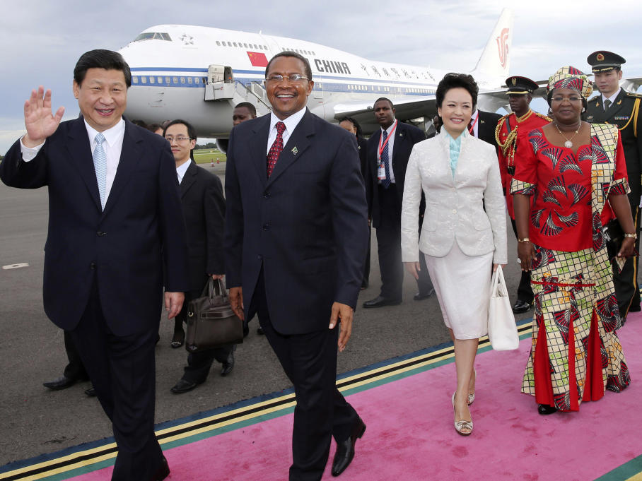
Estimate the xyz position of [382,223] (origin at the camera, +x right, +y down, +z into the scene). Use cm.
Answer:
(67, -18, 595)

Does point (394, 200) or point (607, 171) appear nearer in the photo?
point (607, 171)

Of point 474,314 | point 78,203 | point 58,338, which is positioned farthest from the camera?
point 58,338

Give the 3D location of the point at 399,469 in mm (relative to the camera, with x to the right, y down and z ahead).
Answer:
(403, 1170, 2817)

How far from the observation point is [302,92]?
2.50 m

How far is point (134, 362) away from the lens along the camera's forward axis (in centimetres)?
255

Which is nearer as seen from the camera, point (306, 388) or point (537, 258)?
point (306, 388)

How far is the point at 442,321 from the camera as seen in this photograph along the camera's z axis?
17.0 feet

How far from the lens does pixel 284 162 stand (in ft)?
7.99

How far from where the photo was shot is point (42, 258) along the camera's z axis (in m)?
8.57

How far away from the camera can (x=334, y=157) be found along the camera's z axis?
96.3 inches

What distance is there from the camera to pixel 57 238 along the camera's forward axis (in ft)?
8.01

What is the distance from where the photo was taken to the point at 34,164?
2.31m

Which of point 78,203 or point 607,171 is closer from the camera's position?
point 78,203

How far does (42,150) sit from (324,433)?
1.77m

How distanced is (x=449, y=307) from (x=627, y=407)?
51.3 inches

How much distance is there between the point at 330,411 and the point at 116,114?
5.46 feet

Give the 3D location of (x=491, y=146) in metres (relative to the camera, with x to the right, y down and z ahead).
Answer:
(0.98, -0.54, 3.16)

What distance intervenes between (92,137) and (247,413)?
6.42 feet

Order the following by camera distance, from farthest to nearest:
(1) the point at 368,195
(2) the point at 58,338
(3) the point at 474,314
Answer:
(1) the point at 368,195
(2) the point at 58,338
(3) the point at 474,314

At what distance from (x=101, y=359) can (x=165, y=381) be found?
1623mm

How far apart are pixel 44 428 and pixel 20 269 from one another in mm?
5325

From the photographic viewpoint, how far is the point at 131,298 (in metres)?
2.48
